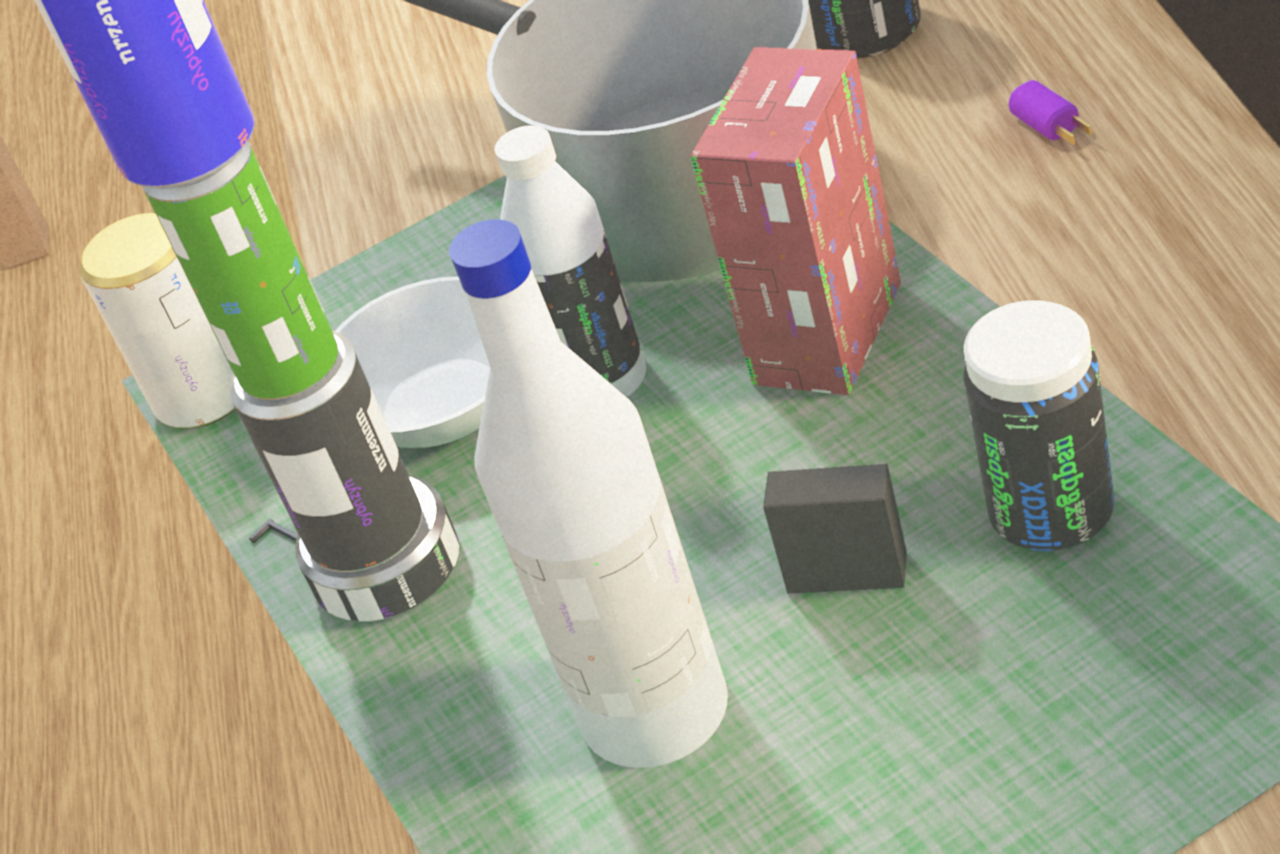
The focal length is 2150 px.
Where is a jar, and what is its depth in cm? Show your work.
Location: (1039, 425)
Endpoints: (1022, 302), (1053, 549)
Size in pixels = √((1053 − 1022)² + (549 − 302)²) = 249 px
Real size ≈ 12.8 cm
Depth = focal length × real size / size in pixels = 2150 × 12.8 / 249 = 110.5 cm
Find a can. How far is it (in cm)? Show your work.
Location: (335, 467)
Endpoints: (273, 484), (390, 433)
Size in pixels = √((390 − 273)² + (484 − 433)²) = 128 px
Real size ≈ 6.5 cm
Depth = focal length × real size / size in pixels = 2150 × 6.5 / 128 = 109.2 cm
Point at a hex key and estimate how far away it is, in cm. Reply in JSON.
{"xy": [275, 528], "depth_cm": 122.7}
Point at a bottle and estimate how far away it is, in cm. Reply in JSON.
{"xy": [570, 258], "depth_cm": 117.0}
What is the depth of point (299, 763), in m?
2.12
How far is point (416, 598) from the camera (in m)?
1.15
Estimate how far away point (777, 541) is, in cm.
107.6
